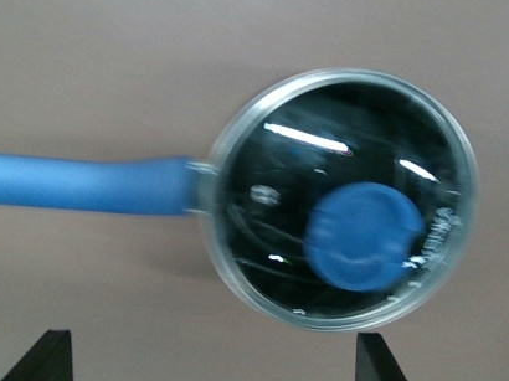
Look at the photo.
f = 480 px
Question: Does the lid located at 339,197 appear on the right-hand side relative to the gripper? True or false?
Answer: true

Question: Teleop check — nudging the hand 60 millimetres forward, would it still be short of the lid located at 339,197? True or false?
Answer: true

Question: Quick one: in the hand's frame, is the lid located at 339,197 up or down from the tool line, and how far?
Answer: up by 33 millimetres

